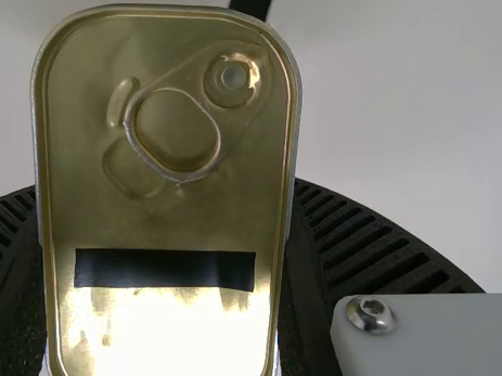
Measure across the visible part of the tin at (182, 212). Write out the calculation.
Real size ≈ 5.3 cm
Endpoints: (39, 212), (290, 212)
Size in pixels = 290 - 39 = 251 px
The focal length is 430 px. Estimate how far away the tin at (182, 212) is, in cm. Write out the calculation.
Distance = focal length × real size / size in pixels = 430 × 5.3 / 251 = 9.1 cm
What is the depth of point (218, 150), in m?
0.087
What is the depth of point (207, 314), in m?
0.093
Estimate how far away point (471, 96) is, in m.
0.223
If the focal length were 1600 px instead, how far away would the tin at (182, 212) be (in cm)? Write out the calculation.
Distance = focal length × real size / size in pixels = 1600 × 5.3 / 251 = 33.8 cm
